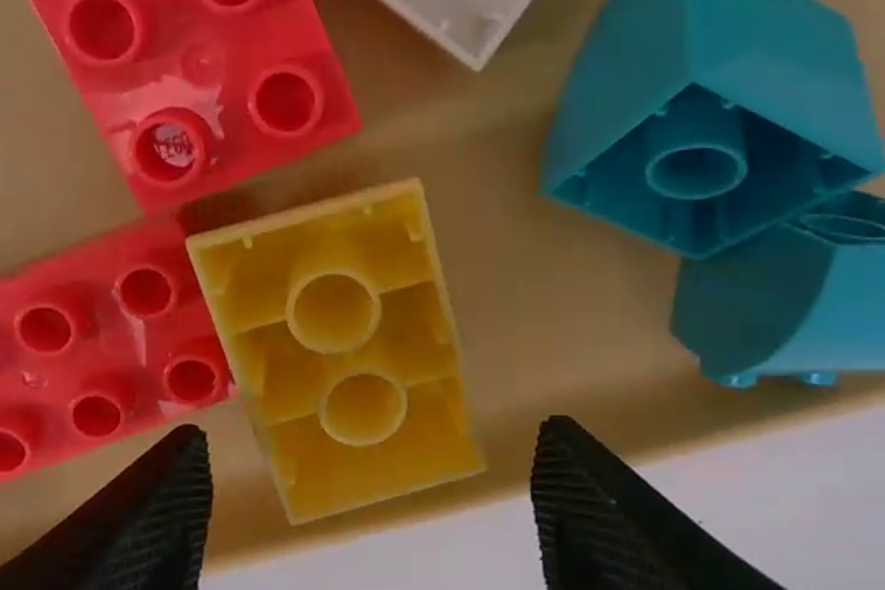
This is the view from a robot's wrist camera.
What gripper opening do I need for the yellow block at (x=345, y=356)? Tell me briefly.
I'd estimate 3.2 centimeters.
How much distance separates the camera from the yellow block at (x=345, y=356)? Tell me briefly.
Somewhere near 9.7 centimeters.
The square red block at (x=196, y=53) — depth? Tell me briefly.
The camera is 8.2 centimeters from the square red block at (x=196, y=53).
